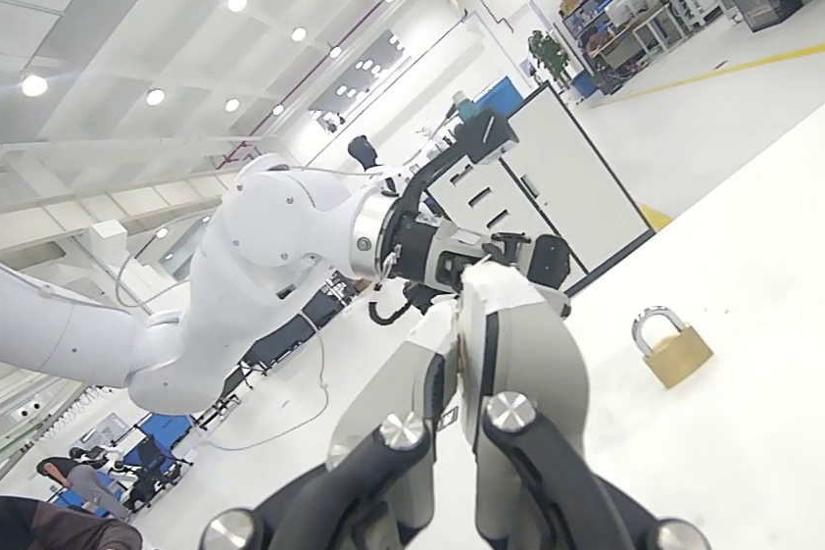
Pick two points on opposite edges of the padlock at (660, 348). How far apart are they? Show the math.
Actual size ≈ 4.3 cm
Opposite edges: (645, 360), (688, 326)
Size in pixels = √((688 − 645)² + (360 − 326)²) = 55 px
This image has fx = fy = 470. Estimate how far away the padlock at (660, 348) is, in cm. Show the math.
Distance = focal length × actual size / size in pixels = 470 × 4.3 / 55 = 36.7 cm
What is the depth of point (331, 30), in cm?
619.4
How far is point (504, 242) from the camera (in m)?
0.37
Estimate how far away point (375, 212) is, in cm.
35.0
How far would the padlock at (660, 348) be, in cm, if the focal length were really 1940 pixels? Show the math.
Distance = focal length × actual size / size in pixels = 1940 × 4.3 / 55 = 151.7 cm
